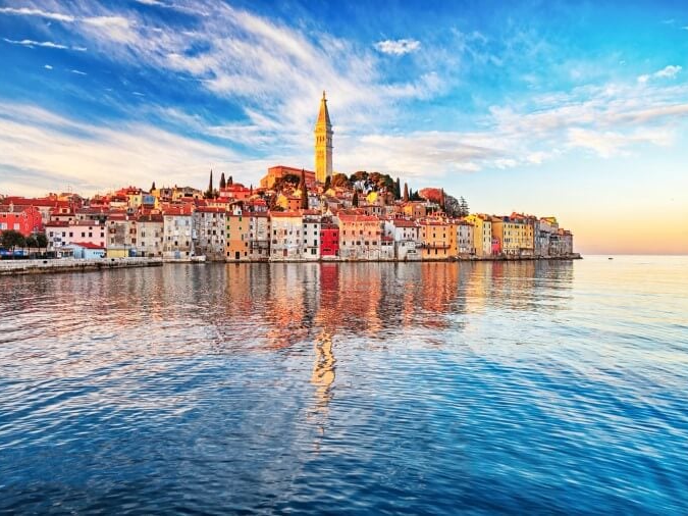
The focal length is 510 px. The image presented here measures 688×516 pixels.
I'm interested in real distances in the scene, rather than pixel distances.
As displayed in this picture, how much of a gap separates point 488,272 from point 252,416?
200ft

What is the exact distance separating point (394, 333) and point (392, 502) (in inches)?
494

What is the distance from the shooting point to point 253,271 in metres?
65.6

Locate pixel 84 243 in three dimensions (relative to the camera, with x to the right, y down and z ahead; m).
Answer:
(-39.79, -2.24, 77.70)

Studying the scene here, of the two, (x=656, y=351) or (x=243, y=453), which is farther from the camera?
(x=656, y=351)

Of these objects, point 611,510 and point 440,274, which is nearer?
point 611,510

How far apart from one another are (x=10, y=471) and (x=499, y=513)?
6.66 metres

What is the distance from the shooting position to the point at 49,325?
20.0 metres

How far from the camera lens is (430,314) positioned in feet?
81.5

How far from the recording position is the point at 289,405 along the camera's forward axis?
404 inches

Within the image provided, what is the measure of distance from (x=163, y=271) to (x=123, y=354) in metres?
50.8

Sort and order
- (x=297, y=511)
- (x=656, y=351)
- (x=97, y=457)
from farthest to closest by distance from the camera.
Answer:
(x=656, y=351) > (x=97, y=457) > (x=297, y=511)

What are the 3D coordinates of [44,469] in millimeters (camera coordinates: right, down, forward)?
(-4276, 3019, 7226)

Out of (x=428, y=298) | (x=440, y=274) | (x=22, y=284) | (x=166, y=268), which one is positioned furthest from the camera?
(x=166, y=268)

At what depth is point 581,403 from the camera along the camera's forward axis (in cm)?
1075

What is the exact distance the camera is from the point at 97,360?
14.0 meters

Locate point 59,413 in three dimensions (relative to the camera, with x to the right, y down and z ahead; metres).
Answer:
(-5.39, 2.95, 9.61)

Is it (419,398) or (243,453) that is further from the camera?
(419,398)

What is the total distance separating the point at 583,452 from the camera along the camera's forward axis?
821 centimetres

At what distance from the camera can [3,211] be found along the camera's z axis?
68832 millimetres

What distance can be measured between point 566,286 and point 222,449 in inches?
1703

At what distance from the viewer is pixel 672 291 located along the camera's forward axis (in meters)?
41.2

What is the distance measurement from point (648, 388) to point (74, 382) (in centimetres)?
1318
